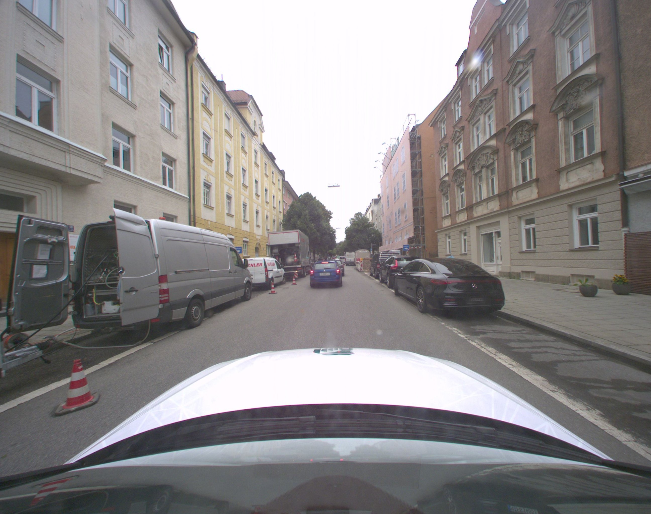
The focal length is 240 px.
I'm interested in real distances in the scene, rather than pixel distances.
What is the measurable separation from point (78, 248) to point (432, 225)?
2681 centimetres

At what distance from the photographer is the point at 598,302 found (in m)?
6.65

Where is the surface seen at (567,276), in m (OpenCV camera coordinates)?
(9.58, 0.84, 9.82)

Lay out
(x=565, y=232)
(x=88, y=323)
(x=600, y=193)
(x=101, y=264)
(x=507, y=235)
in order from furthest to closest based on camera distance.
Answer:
(x=507, y=235)
(x=565, y=232)
(x=600, y=193)
(x=101, y=264)
(x=88, y=323)

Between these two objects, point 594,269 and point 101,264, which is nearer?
point 101,264

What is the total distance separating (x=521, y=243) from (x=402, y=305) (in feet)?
30.1

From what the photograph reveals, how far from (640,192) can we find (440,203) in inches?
597

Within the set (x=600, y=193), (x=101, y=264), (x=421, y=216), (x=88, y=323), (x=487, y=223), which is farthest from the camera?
(x=421, y=216)

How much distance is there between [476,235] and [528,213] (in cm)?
469

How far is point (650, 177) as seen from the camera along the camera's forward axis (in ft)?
23.2

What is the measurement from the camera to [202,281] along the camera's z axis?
21.0 feet

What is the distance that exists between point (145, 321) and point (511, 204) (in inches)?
637

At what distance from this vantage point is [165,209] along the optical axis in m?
14.3

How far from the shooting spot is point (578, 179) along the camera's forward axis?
928 centimetres

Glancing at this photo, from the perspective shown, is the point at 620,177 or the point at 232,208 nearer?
the point at 620,177

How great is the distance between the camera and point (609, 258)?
8360mm

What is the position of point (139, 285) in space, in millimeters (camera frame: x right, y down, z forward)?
(-3418, 527, 4366)

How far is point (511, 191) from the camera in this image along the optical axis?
42.7ft

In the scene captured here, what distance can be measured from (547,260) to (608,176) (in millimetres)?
3939

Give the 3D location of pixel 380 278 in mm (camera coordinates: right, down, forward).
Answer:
(3100, 1414, 14920)

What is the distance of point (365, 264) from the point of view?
1149 inches

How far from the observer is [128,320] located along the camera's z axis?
4.11 m
